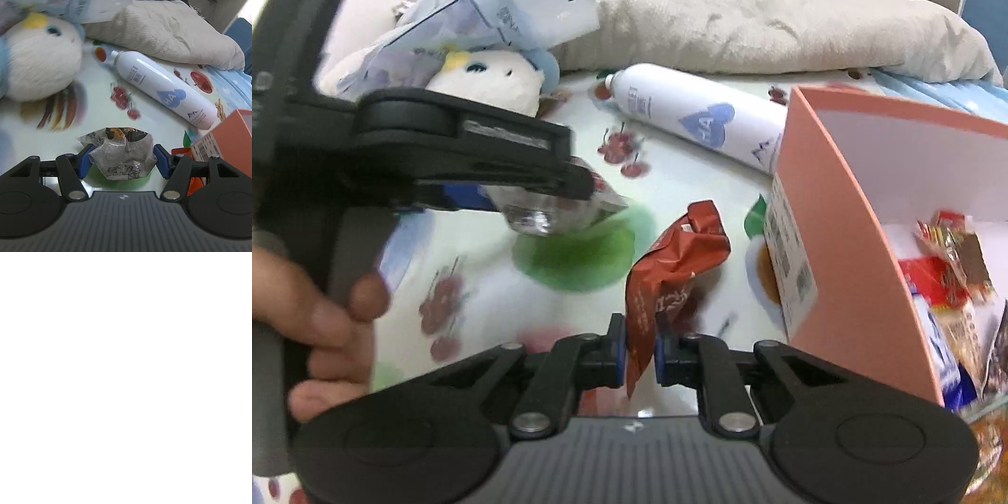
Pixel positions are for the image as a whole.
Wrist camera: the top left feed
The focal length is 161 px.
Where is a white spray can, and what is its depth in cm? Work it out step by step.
Position in the image: (163, 88)
Edges: (153, 98), (170, 72)
Span in pixels = √((170 − 153)² + (98 − 72)²) = 31 px
Physical span ≈ 5.7 cm
Distance from the camera = focal length × physical span ÷ span in pixels = 161 × 5.7 ÷ 31 = 29.6 cm
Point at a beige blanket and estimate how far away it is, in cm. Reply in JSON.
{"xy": [168, 28], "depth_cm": 42.2}
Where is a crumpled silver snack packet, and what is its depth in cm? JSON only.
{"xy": [120, 144], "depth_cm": 13.6}
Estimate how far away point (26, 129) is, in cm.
17.9
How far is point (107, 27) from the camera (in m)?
0.315
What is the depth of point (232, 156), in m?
0.190
